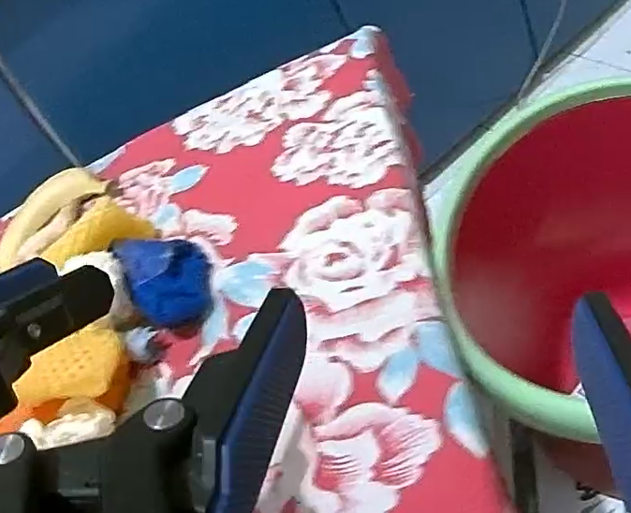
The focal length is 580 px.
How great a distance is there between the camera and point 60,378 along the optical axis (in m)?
0.30

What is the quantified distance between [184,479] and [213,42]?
2.594ft

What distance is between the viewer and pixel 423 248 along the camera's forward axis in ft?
1.04

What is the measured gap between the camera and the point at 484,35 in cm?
102.0

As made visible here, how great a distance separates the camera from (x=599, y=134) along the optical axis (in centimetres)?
35.7

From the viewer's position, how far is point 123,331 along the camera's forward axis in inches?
14.12

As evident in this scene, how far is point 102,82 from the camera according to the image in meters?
0.74

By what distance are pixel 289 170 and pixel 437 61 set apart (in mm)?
689

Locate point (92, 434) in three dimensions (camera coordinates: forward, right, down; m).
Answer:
(0.293, -0.127, 0.101)

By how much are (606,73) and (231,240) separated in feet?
3.43

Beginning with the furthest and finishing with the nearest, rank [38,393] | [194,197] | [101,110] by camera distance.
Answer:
[101,110] > [194,197] > [38,393]

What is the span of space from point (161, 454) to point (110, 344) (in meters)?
0.27

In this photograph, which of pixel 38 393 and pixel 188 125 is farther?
pixel 188 125

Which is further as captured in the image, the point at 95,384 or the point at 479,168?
the point at 479,168

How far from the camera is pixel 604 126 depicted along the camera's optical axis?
0.35 metres

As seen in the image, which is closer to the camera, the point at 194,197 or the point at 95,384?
the point at 95,384

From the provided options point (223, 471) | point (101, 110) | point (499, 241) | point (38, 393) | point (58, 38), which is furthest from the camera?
point (101, 110)

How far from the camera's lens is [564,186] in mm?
386

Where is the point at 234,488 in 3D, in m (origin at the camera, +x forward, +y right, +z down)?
(0.081, -0.013, 0.035)

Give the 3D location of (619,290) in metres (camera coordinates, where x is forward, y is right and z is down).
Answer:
(0.464, 0.268, 0.038)

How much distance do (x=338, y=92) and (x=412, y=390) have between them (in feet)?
0.92

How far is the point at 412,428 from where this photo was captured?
25.1 centimetres

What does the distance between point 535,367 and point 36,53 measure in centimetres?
69.4
